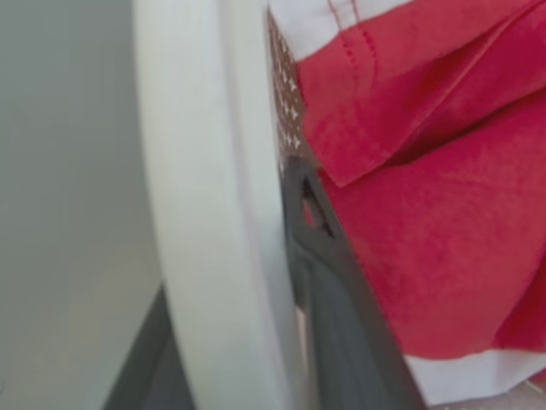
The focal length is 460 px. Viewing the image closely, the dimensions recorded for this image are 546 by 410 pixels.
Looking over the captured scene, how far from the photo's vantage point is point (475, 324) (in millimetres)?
121

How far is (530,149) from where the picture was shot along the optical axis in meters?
0.105

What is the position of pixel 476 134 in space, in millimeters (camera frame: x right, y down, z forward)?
(49, -17, 111)

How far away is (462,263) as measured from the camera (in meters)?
0.111

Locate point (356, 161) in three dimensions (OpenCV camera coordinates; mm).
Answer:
(20, -11, 111)

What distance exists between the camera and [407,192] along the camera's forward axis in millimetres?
113

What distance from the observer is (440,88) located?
102 mm

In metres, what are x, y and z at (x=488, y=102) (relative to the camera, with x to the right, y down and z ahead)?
(0.051, -0.024, 0.108)

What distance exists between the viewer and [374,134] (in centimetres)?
10.7

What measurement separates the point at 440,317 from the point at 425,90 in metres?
0.055

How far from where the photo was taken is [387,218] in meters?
0.115

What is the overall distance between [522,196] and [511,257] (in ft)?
0.048

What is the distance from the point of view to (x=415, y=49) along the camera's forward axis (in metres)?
0.088

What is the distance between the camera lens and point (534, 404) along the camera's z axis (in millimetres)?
160
